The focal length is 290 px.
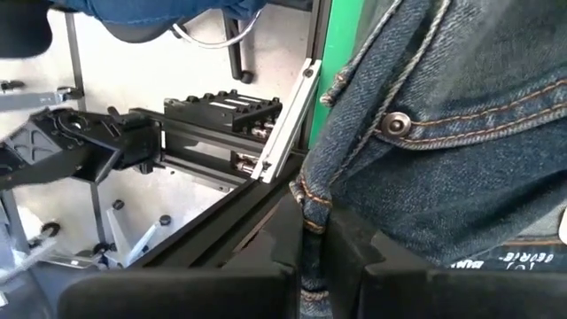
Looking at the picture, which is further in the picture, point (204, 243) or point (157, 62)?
point (157, 62)

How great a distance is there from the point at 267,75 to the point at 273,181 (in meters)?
1.067

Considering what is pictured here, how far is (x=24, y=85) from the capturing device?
1.930 metres

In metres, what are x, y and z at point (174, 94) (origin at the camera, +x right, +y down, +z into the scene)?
(-0.558, -0.339, 1.452)

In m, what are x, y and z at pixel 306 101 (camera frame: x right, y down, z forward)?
(0.025, -0.064, 0.308)

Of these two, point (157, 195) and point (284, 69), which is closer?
point (284, 69)

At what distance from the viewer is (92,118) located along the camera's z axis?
34.1 centimetres

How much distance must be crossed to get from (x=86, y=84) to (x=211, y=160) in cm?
172.9

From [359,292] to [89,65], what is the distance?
2018mm

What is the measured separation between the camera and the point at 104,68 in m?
1.594

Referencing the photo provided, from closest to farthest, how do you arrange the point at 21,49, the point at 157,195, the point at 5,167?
the point at 5,167
the point at 21,49
the point at 157,195

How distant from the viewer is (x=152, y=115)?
1.372 ft

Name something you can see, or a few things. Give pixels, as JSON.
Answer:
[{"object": "jeans", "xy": [461, 107]}, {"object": "metal rivet", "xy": [397, 124]}]

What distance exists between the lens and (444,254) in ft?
0.447

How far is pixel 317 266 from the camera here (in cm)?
9.7

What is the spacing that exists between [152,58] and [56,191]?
1.481 m

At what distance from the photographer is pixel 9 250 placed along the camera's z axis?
1.591 meters

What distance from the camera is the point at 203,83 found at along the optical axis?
136.8 cm
